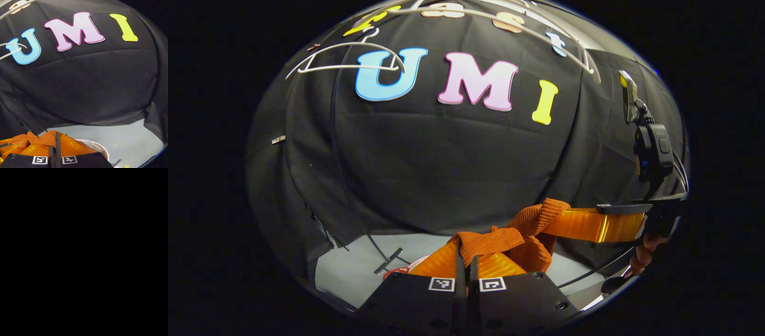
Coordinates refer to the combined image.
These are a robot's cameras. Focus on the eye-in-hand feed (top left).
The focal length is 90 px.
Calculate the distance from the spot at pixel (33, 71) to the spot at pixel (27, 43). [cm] approximately 25.8 cm
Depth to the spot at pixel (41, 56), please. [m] approximately 0.545 m
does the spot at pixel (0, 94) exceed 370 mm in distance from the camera yes
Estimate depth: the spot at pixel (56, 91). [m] approximately 0.682 m
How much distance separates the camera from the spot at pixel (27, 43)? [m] approximately 0.490 m
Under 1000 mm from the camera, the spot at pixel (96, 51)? yes
